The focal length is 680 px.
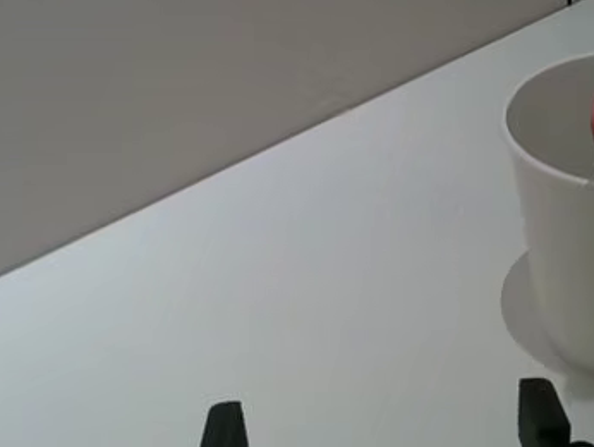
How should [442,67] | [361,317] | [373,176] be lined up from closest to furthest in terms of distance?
[361,317] → [373,176] → [442,67]

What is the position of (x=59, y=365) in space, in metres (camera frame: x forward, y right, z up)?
(0.347, -0.116, -0.069)

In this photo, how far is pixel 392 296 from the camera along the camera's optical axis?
0.337 m

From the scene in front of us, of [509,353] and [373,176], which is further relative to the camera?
[373,176]

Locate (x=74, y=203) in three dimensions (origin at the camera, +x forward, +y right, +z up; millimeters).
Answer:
(412, -131, 12)

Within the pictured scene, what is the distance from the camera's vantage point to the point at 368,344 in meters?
0.318

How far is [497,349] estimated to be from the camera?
0.987ft

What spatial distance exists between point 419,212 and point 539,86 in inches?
5.42

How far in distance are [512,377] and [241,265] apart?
15.6 centimetres

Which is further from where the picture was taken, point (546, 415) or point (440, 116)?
point (440, 116)

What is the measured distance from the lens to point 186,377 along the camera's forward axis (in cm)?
32.6

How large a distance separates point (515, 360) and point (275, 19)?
0.800 feet

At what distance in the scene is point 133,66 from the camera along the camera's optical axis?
15.20 inches

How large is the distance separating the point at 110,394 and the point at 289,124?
8.21 inches

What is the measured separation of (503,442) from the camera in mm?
268

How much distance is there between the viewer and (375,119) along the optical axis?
0.449 metres

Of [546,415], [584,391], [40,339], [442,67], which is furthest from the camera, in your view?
[442,67]

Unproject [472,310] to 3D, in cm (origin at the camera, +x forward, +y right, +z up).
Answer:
(32.0, 8.4, -4.1)

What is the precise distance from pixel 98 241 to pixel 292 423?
0.602ft

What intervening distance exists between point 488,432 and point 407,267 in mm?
100

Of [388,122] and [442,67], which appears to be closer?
[388,122]

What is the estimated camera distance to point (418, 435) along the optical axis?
0.277 metres

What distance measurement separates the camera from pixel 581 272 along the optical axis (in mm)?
237
